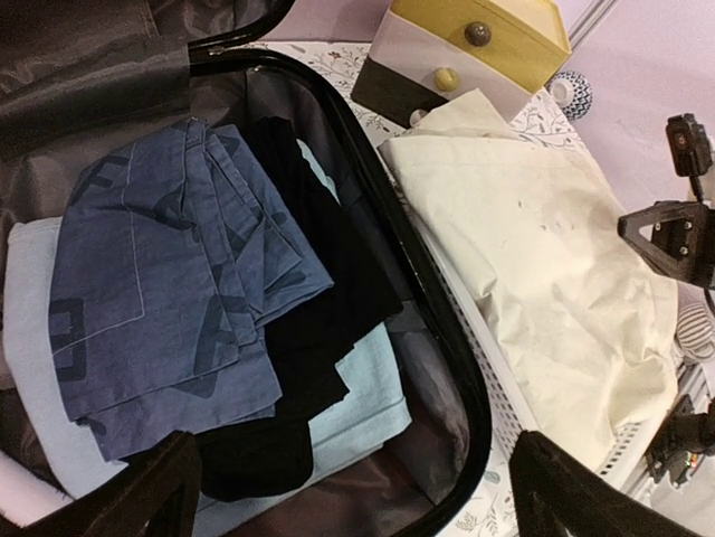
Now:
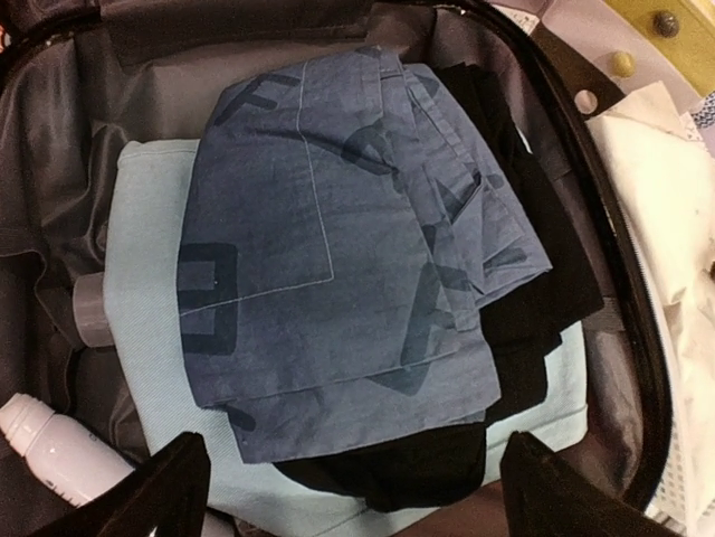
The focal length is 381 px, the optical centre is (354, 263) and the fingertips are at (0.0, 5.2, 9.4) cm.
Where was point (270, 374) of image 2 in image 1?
[109, 390]
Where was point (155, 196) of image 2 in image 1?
[34, 266]
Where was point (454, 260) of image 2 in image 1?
[234, 289]
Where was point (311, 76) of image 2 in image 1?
[136, 155]
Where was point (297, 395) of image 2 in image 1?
[128, 404]
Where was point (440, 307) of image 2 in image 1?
[222, 328]
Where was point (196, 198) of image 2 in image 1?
[58, 265]
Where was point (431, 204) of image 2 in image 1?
[220, 247]
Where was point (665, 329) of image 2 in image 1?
[479, 321]
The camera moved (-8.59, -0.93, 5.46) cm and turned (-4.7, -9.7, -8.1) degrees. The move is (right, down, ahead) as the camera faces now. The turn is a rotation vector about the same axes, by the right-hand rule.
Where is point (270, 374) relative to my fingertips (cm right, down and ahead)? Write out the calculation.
In image 1: (109, 390)
Lens distortion: too large to triangulate
Estimated depth ≈ 16.7 cm
Right of the camera ≈ -3.8 cm
Down from the camera ≈ 5.1 cm
From the fingertips = (right, down, depth) - fingertips = (-3.8, 5.1, 16.7) - (0.0, 5.2, 9.4) = (-3.8, -0.1, 7.3) cm
Between the fingers? no
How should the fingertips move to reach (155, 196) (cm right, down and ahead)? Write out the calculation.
In image 1: (34, 266)
Lens distortion: too large to triangulate
Estimated depth ≈ 21.4 cm
Right of the camera ≈ -12.4 cm
Down from the camera ≈ -4.2 cm
From the fingertips = (right, down, depth) - fingertips = (-12.4, -4.2, 21.4) - (0.0, 5.2, 9.4) = (-12.4, -9.4, 12.0) cm
Between the fingers? no
